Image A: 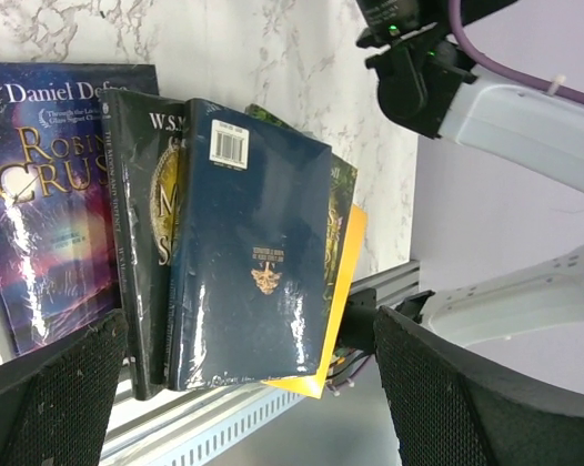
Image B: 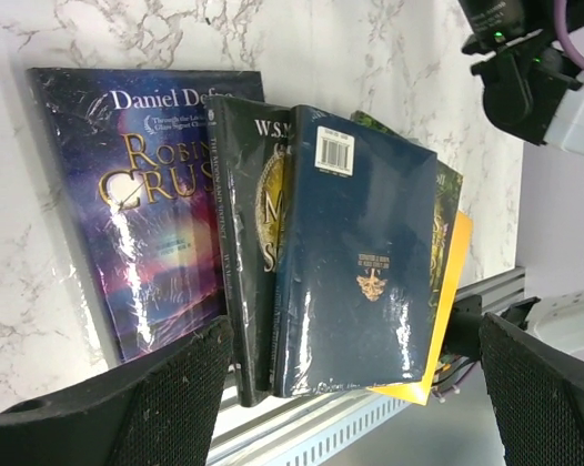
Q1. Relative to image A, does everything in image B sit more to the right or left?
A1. Right.

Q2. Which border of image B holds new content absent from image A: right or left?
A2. Left.

